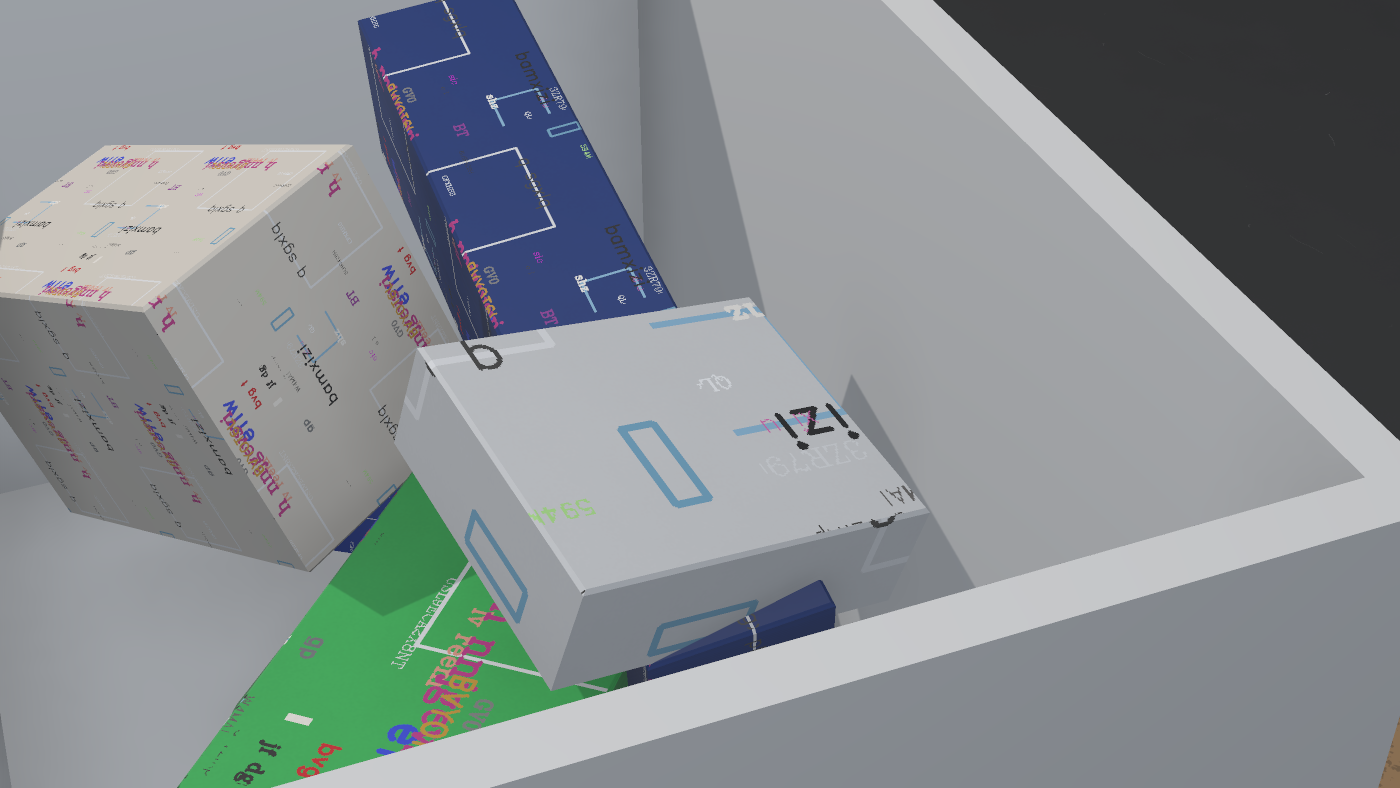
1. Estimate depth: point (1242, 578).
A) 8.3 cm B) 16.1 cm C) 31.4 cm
C
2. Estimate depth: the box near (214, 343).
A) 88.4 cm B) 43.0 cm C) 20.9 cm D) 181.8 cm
B
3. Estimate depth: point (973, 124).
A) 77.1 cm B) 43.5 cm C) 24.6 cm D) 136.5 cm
B
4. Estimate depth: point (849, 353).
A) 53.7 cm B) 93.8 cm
A
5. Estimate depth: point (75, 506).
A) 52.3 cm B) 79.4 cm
A
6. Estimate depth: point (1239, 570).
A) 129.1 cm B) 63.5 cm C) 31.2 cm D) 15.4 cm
C
